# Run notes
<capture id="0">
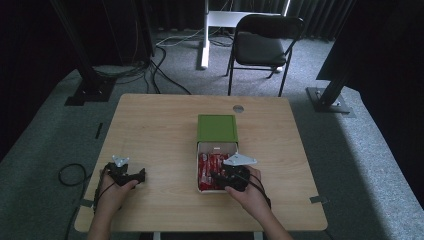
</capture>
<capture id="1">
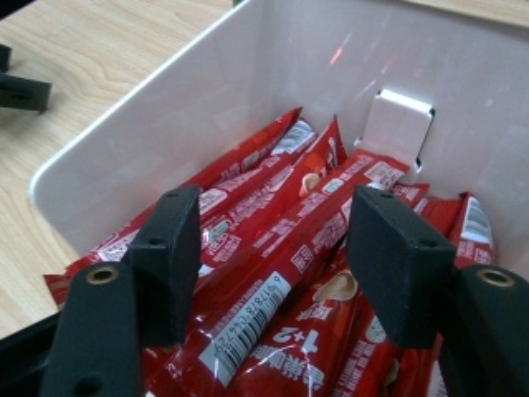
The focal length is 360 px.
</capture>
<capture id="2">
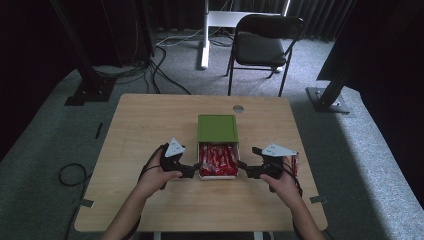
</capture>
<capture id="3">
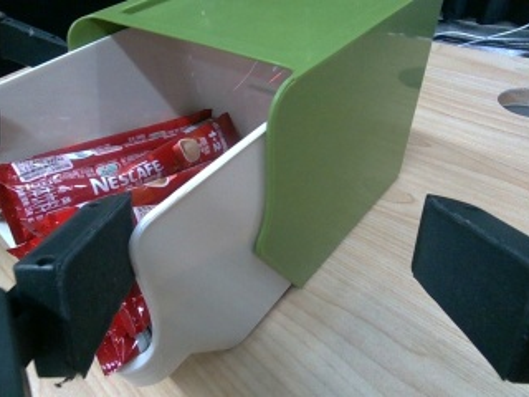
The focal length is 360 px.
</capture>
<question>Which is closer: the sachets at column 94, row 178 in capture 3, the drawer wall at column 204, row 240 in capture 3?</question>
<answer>the drawer wall</answer>
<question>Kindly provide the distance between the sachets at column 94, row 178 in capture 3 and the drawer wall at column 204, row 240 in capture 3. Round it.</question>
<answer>~11 centimeters</answer>
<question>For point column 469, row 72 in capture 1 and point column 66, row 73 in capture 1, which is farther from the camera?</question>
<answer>point column 66, row 73 in capture 1</answer>
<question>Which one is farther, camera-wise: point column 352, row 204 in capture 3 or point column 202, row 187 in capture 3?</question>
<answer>point column 352, row 204 in capture 3</answer>
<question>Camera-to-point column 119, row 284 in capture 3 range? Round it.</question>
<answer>~8 centimeters</answer>
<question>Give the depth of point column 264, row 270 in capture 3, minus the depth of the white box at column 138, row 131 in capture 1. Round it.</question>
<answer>4 centimeters</answer>
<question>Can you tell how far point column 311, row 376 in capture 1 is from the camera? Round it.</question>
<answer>~9 centimeters</answer>
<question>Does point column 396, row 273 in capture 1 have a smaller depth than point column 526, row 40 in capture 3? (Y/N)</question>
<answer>Y</answer>
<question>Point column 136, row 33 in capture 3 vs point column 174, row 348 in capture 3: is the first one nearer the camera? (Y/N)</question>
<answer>N</answer>
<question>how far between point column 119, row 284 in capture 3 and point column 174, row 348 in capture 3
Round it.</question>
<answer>~5 centimeters</answer>
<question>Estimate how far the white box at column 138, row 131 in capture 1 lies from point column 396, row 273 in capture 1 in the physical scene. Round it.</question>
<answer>~9 centimeters</answer>
